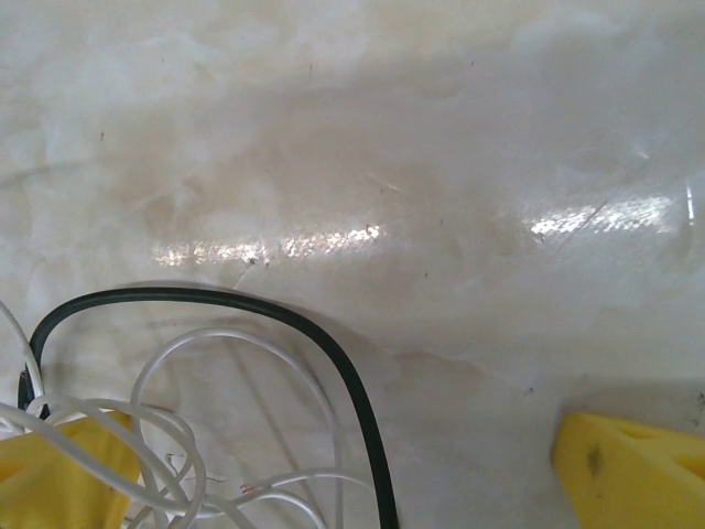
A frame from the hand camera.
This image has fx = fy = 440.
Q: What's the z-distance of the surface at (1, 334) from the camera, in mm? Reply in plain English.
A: The surface at (1, 334) sits 121 mm from the camera.
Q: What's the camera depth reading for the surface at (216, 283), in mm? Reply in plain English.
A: From where the picture was taken, the surface at (216, 283) is about 104 mm away.
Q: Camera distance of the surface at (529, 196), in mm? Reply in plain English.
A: The distance between the camera and the surface at (529, 196) comes out to 87 mm.
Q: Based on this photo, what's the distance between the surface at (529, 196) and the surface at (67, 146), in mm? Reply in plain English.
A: The distance from the surface at (529, 196) to the surface at (67, 146) is 110 mm.
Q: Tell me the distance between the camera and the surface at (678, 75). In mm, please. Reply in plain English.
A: The surface at (678, 75) lies at roughly 78 mm from the camera.
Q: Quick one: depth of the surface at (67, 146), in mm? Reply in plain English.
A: The estimated depth of the surface at (67, 146) from the camera is 107 mm.
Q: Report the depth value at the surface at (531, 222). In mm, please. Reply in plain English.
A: The image puts the surface at (531, 222) at a depth of 87 mm.
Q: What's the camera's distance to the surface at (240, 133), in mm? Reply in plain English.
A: The z-distance from the camera to the surface at (240, 133) is 97 mm.
